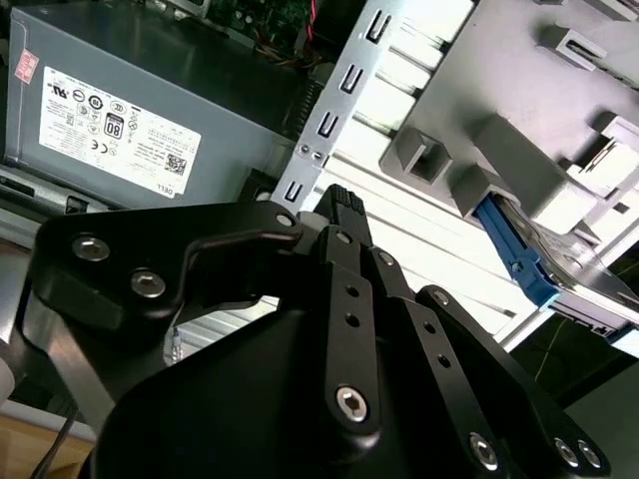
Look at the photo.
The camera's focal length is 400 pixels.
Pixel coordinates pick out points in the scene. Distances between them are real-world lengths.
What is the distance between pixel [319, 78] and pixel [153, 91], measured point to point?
around 15 centimeters

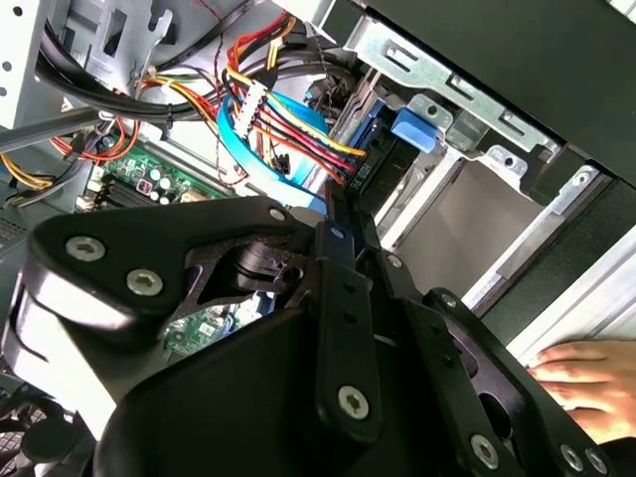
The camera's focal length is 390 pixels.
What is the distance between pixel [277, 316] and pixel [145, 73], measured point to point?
around 21 centimeters

